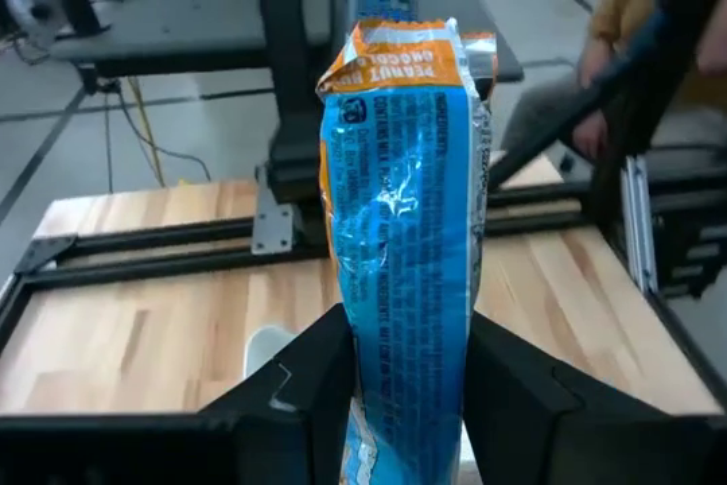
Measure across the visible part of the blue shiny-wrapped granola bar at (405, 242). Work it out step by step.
Real size ≈ 2.8 cm
Opposite edges: (333, 245), (481, 239)
Size in pixels = √((481 − 333)² + (245 − 239)²) = 148 px
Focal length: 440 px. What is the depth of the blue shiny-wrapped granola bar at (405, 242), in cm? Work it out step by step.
Depth = focal length × real size ÷ size in pixels = 440 × 2.8 ÷ 148 = 8.3 cm
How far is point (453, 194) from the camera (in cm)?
7.9
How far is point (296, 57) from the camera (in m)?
0.411
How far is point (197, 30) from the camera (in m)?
0.722
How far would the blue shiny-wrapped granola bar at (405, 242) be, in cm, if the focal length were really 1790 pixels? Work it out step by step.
Depth = focal length × real size ÷ size in pixels = 1790 × 2.8 ÷ 148 = 33.9 cm
